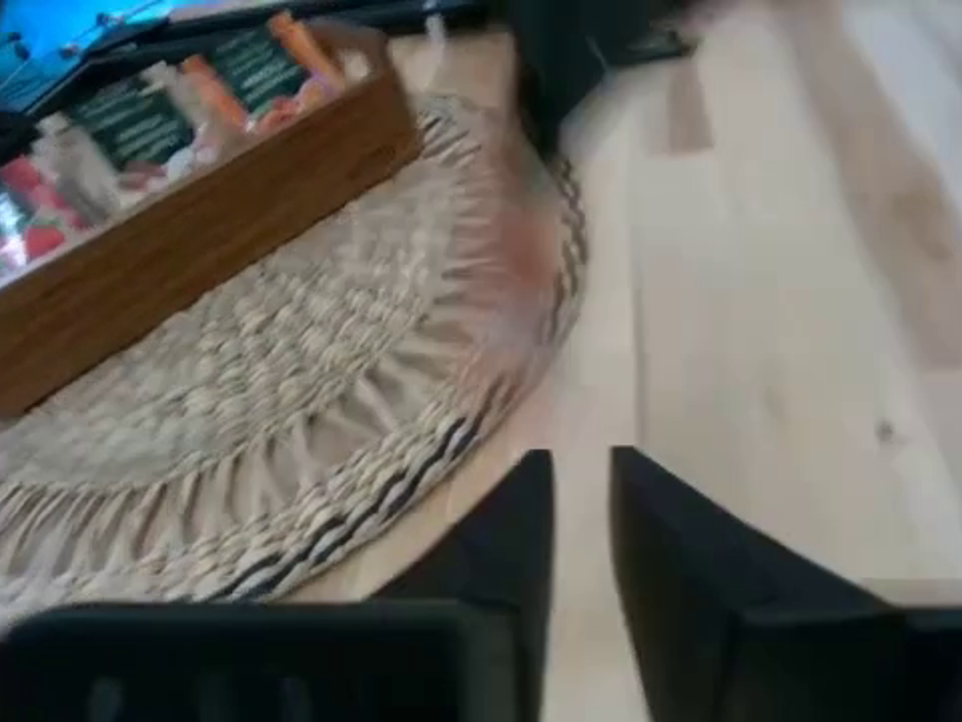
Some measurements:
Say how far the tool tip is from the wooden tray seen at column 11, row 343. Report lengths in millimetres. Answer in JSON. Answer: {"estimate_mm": 265}
